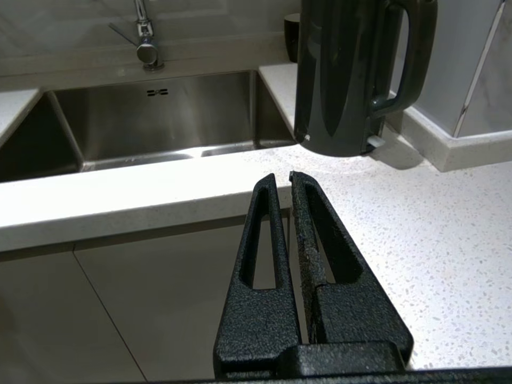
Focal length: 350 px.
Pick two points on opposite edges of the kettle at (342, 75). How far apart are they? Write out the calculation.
Real size ≈ 16.3 cm
Edge pixels: (297, 73), (424, 80)
Size in pixels = sqrt((424 - 297)^2 + (80 - 73)^2) = 127 px
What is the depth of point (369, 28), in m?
0.400
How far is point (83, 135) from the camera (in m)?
0.848
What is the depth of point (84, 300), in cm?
54.4
